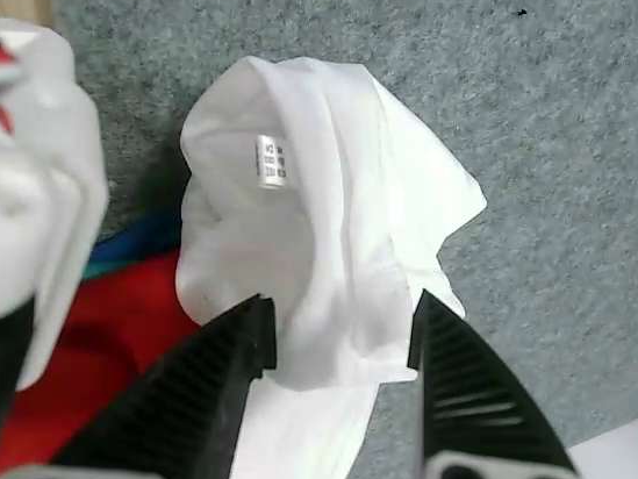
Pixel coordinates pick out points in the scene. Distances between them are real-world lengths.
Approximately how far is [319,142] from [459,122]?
117 mm

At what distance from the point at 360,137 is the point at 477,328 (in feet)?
0.77

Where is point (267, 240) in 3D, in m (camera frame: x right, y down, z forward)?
(-0.015, 0.000, 0.159)

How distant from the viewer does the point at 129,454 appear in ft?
0.27

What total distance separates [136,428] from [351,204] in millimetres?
89

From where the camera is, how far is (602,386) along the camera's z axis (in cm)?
50.6

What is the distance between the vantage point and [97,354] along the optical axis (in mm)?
158

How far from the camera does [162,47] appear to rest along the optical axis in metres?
0.17

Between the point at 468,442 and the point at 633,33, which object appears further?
the point at 633,33

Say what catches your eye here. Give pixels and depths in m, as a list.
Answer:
- red shirt (137, 347): 0.165 m

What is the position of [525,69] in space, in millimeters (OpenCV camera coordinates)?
(93, -77, 241)

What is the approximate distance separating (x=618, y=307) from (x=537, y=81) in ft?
0.82

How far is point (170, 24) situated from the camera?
163 mm

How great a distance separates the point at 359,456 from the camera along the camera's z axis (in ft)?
1.28

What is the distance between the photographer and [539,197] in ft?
0.97

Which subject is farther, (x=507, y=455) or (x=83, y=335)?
(x=83, y=335)

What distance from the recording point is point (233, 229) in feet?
0.54

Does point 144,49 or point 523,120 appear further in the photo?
point 523,120
